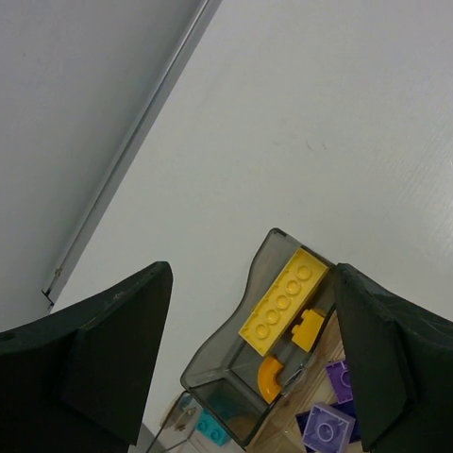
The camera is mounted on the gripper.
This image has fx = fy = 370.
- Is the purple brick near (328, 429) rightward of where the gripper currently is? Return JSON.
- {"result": true}
